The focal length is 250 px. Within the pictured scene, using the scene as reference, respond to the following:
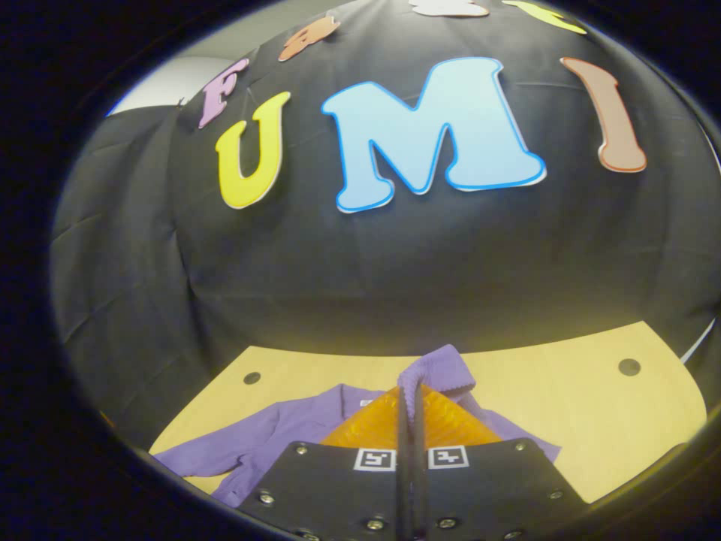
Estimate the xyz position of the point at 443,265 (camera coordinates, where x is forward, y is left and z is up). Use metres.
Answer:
(0.393, -0.141, 0.010)

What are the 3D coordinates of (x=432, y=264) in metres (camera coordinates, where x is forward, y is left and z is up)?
(0.400, -0.124, 0.011)

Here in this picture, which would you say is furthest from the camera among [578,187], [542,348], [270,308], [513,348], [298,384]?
[270,308]

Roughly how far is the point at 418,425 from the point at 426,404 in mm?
24

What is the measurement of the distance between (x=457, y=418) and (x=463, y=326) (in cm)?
37.8

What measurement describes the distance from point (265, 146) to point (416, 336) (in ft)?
1.93

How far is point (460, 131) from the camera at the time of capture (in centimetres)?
28.5

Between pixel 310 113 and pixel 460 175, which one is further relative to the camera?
pixel 310 113

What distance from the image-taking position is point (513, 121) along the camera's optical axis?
0.24 meters

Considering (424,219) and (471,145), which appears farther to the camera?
(424,219)

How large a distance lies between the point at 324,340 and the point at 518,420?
47.0cm

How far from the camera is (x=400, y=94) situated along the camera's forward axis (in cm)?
30.8

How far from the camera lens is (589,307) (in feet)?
1.02

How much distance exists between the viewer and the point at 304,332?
594mm

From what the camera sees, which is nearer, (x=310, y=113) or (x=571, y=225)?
(x=571, y=225)

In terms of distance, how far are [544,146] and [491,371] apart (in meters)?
0.46

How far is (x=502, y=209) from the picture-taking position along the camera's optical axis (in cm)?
31.4

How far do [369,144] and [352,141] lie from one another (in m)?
0.04

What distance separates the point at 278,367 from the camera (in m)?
0.56

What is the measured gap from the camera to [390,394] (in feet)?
0.40

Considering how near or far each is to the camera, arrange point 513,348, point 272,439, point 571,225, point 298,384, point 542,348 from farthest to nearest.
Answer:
point 298,384
point 513,348
point 542,348
point 272,439
point 571,225

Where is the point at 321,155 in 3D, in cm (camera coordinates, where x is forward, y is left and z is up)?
(41.6, 8.5, 25.0)

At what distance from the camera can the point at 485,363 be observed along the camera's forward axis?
0.40 m
